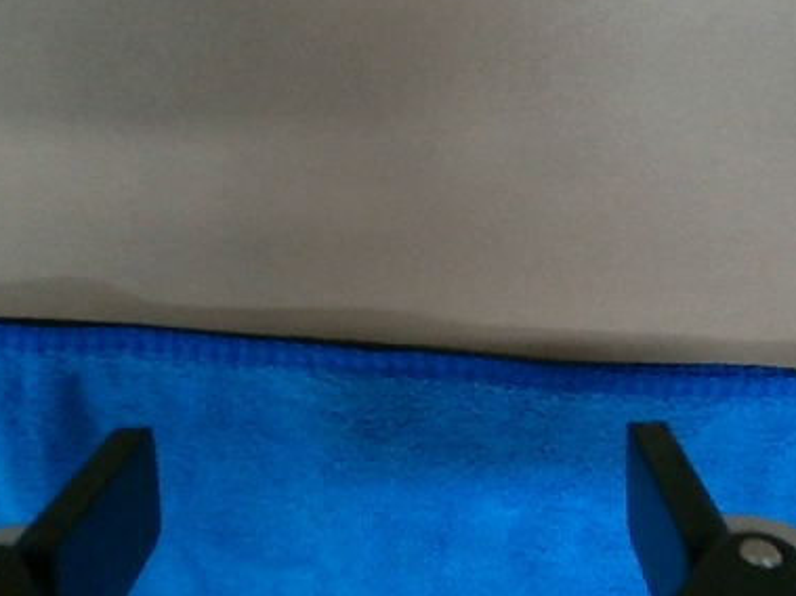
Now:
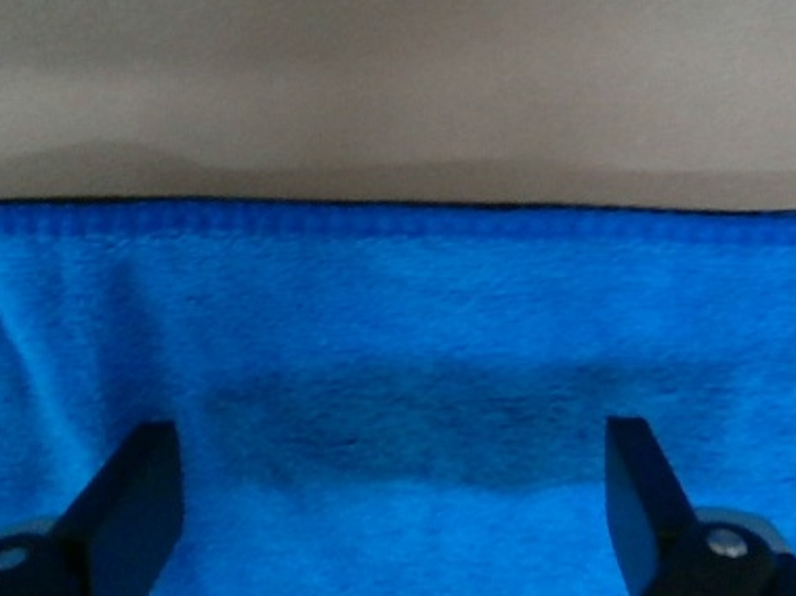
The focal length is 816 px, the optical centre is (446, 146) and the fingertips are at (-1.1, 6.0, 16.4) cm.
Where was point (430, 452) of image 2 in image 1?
[315, 547]
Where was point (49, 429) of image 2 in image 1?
[0, 509]
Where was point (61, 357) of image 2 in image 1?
[16, 450]
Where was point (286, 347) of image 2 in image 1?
[199, 451]
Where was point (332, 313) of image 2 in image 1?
[238, 425]
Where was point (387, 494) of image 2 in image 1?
[279, 582]
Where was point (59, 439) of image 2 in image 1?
[8, 518]
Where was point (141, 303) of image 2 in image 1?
[85, 408]
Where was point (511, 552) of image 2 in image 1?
out of view
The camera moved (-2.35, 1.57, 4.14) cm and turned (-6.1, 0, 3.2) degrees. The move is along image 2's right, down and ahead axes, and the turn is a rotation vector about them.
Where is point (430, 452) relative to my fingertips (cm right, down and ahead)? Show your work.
In image 1: (315, 547)
Lens distortion: small
Corrected for the turn = (315, 547) rotated by (6.1, 0, -3.2) degrees = (340, 450)
Disparity in x = 340 − 430 = -90 px
Pixels from centre = 340 − 446 = -106 px
Depth = (focal length × move right − pixels from centre × move ahead) ÷ disparity = (816 × (-2.35) − (-106) × 4.14) ÷ (-90) = (-1917.6 − (-438.84)) ÷ (-90) = -1478.76 ÷ (-90) = 16.4 cm
Right of the camera = (x − centre x) × depth ÷ focal length = (430 − 446) × 16.4 ÷ 816 = -0.3 cm
Down from the camera = (y − centre y) × depth ÷ focal length = (452 − 146) × 16.4 ÷ 816 = 6.1 cm
Offset = (right, down, depth) − fingertips = (-0.3, 6.1, 16.4) − (-1.1, 6.0, 16.4) = (0.8, 0.1, 0.0) cm
Between the fingers? yes
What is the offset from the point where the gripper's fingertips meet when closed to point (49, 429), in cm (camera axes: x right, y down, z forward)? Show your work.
In image 1: (0, 509)
Lens distortion: small
Corrected for the turn = (0, 509) rotated by (6.1, 0, -3.2) degrees = (36, 432)
Disparity in x = 36 − 49 = -13 px
Pixels from centre = 36 − 446 = -410 px
Depth = (focal length × move right − pixels from centre × move ahead) ÷ disparity = (816 × (-2.35) − (-410) × 4.14) ÷ (-13) = (-1917.6 − (-1697.4)) ÷ (-13) = -220.2 ÷ (-13) = 16.9 cm
Right of the camera = (x − centre x) × depth ÷ focal length = (49 − 446) × 16.9 ÷ 816 = -8.2 cm
Down from the camera = (y − centre y) × depth ÷ focal length = (429 − 146) × 16.9 ÷ 816 = 5.9 cm
Offset = (right, down, depth) − fingertips = (-8.2, 5.9, 16.9) − (-1.1, 6.0, 16.4) = (-7.1, -0.1, 0.5) cm
Between the fingers? no
